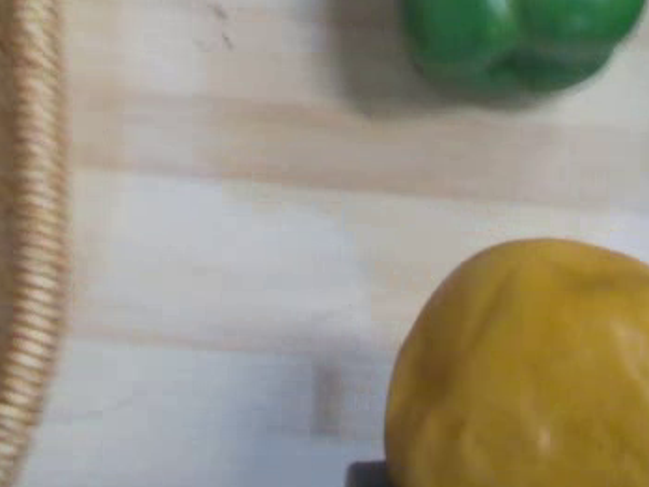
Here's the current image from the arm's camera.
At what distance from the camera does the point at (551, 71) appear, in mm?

298

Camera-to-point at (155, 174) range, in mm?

312

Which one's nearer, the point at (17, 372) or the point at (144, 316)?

point at (17, 372)

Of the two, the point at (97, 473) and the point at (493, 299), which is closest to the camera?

point at (493, 299)

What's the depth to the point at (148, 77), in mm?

317

